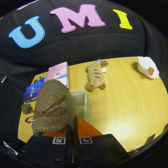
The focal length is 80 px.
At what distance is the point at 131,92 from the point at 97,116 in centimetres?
25.1

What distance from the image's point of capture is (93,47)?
0.58 metres

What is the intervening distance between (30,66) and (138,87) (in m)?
1.01

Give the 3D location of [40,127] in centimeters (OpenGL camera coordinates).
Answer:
(-6.0, -7.3, -8.0)

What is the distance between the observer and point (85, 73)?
56.6cm

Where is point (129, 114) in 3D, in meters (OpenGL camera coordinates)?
(0.235, -0.169, -0.307)

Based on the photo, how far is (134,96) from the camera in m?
0.36

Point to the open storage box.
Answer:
(82,105)

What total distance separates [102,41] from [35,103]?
2.591ft

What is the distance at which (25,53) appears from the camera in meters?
0.51

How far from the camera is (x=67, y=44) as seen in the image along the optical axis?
0.54 metres

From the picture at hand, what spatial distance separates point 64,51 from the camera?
0.58 m

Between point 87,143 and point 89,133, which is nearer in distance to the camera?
point 87,143

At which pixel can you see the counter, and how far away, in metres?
[132, 105], 0.335 metres

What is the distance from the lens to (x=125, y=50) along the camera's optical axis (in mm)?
619

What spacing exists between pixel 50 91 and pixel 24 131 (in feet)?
1.87

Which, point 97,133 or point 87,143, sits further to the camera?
point 97,133

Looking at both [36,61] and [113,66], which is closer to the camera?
[113,66]

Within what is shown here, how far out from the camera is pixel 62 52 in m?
0.59
